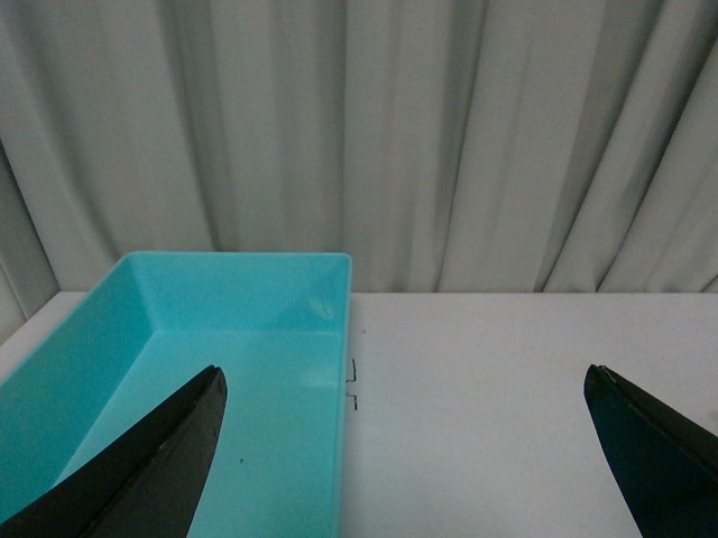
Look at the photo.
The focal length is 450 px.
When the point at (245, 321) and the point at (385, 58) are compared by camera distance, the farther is the point at (245, 321).
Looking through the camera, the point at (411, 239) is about 55.3 cm away.
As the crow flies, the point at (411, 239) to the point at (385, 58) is 21.0 cm.
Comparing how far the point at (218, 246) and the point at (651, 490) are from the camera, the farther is the point at (218, 246).
